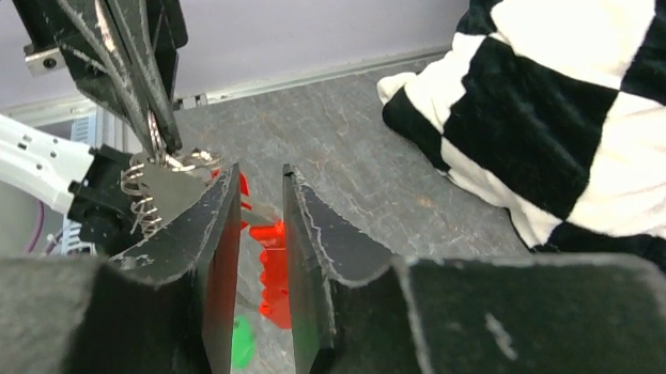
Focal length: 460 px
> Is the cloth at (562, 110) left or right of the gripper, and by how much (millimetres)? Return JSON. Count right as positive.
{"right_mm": 306}
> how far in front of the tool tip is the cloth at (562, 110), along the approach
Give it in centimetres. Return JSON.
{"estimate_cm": 22.5}
